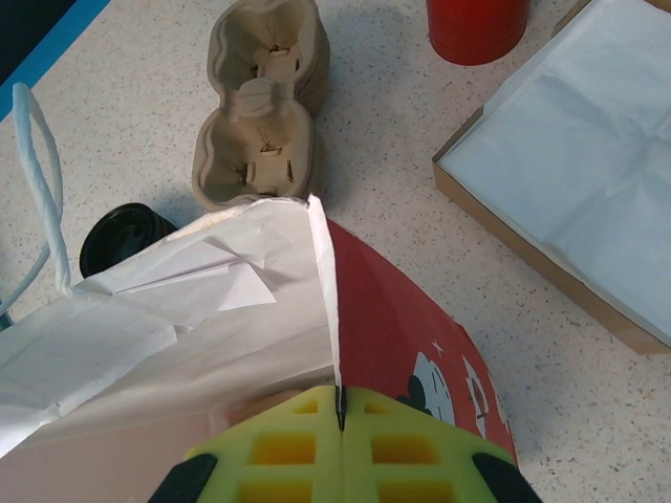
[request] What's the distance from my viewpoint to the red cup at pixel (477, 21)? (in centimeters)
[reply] The estimated depth of the red cup at pixel (477, 21) from the camera is 34.2 cm.
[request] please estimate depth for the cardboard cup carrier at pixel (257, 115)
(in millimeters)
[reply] Measured from the camera, the cardboard cup carrier at pixel (257, 115) is 352 mm away.
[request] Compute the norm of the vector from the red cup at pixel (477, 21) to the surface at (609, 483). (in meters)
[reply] A string stretched from the red cup at pixel (477, 21) to the surface at (609, 483) would measure 0.370 m.
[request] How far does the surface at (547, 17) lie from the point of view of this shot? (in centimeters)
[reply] The camera is separated from the surface at (547, 17) by 38.2 cm.
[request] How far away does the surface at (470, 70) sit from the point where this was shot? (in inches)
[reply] Seen from the camera, the surface at (470, 70) lies at a depth of 15.5 in.
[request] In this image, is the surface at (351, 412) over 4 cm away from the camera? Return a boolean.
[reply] true
